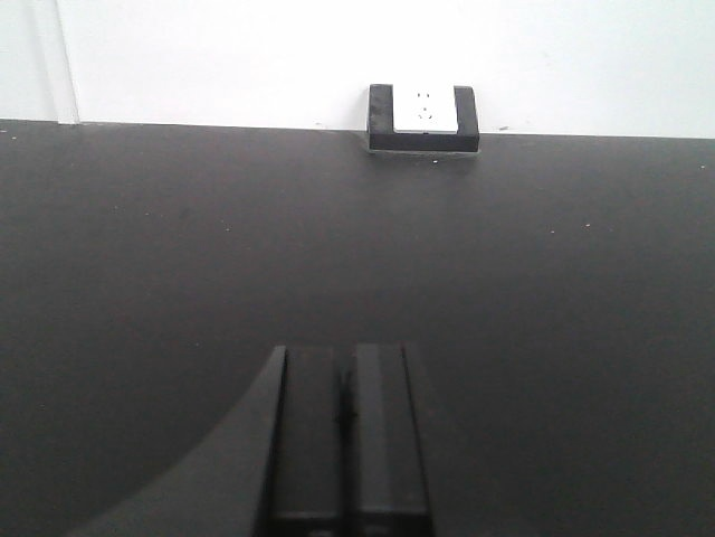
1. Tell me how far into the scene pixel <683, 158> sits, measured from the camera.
Looks like 75.3 cm.
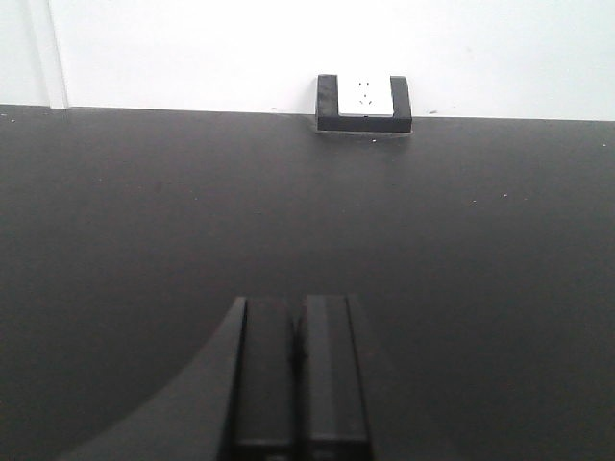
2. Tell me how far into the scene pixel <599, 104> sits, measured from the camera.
Looks like 82.0 cm.
